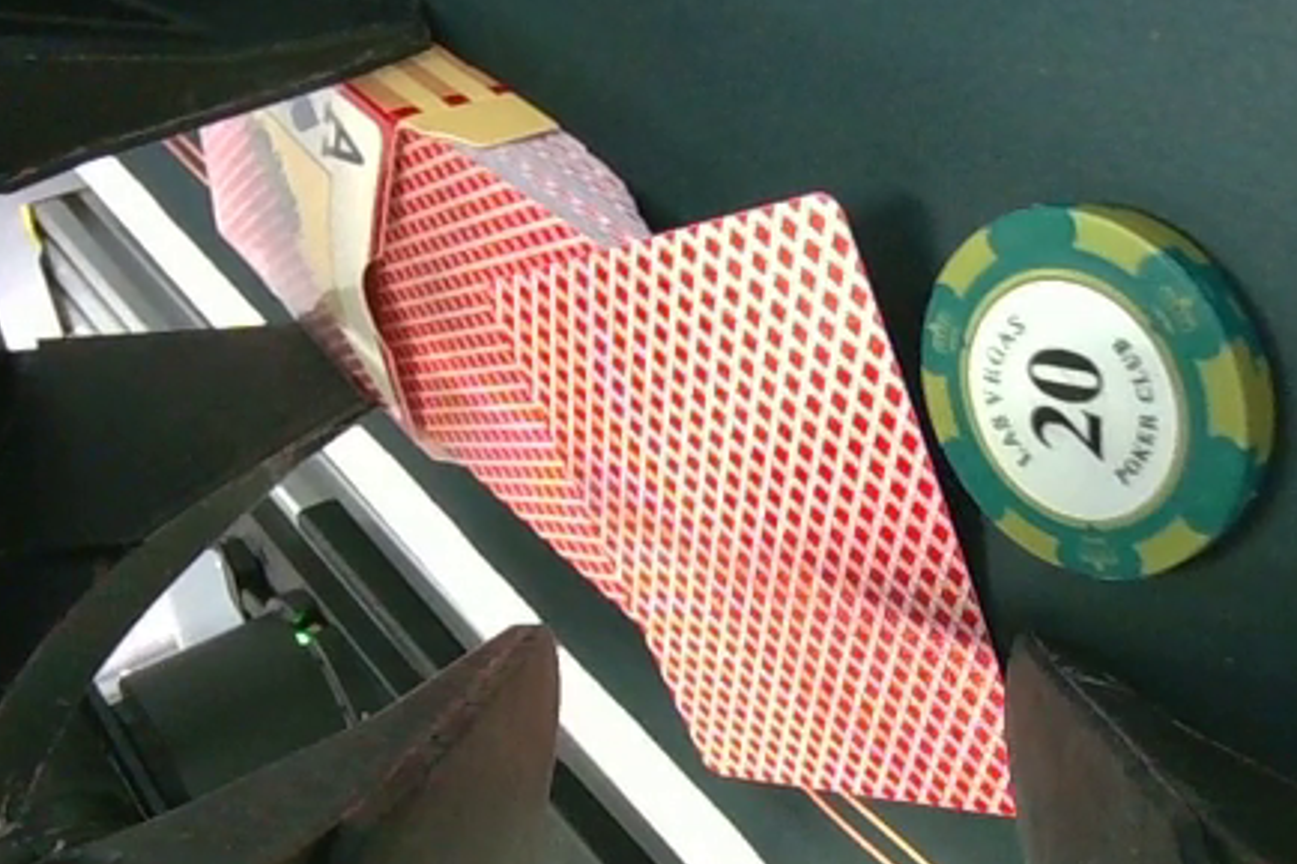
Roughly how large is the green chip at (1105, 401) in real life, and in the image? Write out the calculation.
Actual size ≈ 3.9 cm
Opposite edges: (999, 219), (1193, 552)
Size in pixels = √((1193 - 999)² + (552 - 219)²) = 385 px
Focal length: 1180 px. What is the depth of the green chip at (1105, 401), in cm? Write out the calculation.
Distance = focal length · actual size / size in pixels = 1180 · 3.9 / 385 = 12.0 cm
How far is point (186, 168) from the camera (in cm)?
33.8
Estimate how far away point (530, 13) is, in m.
0.18
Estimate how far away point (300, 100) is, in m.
0.20
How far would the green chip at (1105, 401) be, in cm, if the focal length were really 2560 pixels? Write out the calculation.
Distance = focal length · actual size / size in pixels = 2560 · 3.9 / 385 = 25.9 cm
